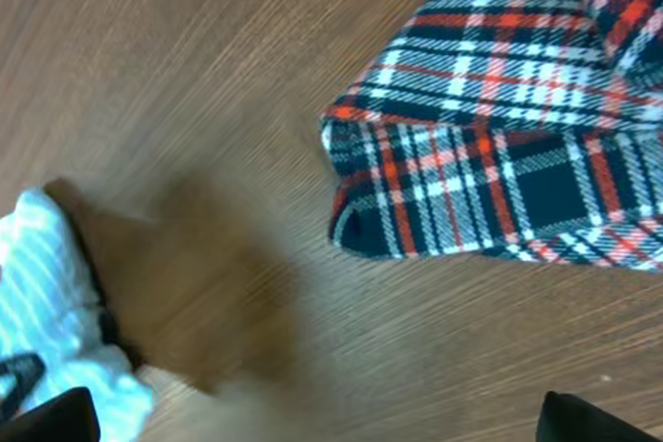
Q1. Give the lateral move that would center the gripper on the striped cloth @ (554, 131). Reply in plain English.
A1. Best guess: 3.1 inches to the right.

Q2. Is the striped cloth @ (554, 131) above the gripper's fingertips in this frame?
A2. Yes.

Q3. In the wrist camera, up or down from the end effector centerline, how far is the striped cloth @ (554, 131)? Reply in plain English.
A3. Roughly 1.6 inches up.

